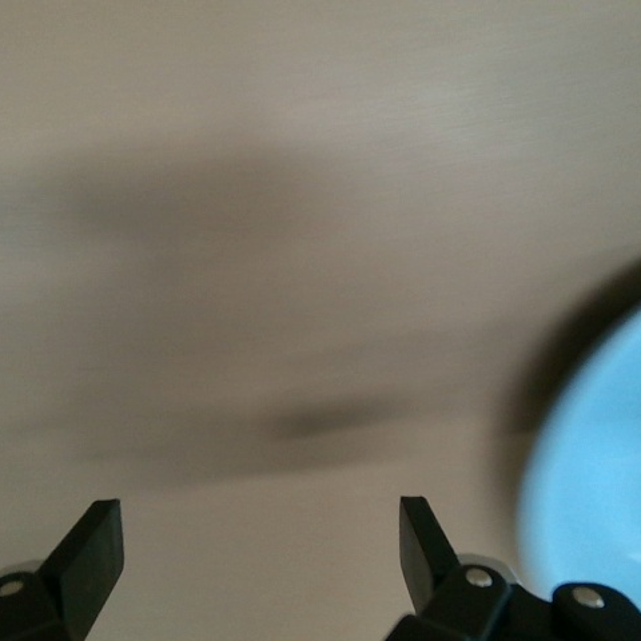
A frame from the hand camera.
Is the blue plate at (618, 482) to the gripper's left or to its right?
right

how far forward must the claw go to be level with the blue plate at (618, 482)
about 4.0 centimeters

